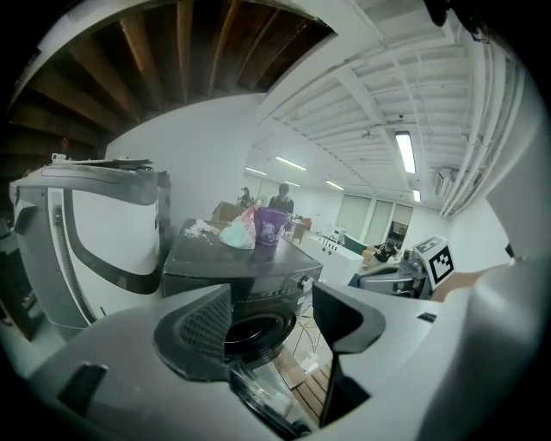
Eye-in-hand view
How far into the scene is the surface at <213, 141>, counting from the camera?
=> 1290mm.
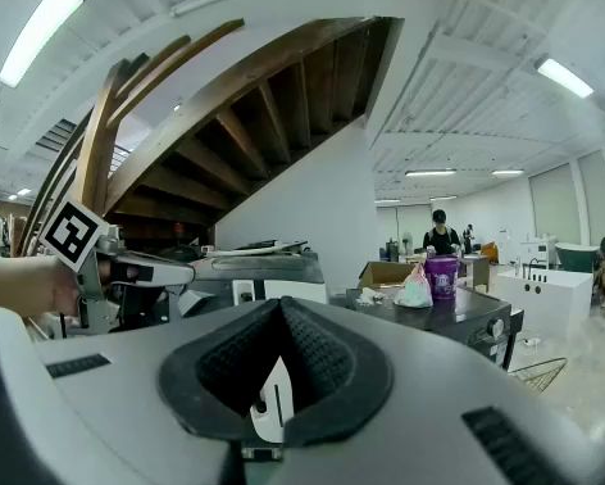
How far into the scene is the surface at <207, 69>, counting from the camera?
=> 842mm.
